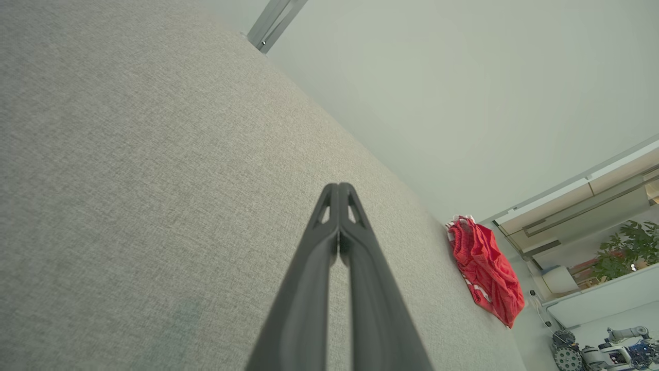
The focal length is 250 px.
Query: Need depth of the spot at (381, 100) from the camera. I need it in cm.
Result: ~71.0 centimetres.
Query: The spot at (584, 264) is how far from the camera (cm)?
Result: ~341.5 centimetres.
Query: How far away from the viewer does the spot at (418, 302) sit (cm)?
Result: ~29.9 centimetres.
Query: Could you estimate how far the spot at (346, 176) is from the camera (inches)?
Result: ~13.4 inches.
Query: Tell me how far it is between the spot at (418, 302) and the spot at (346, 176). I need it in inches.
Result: ~7.1 inches.
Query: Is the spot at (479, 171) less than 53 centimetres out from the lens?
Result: No.
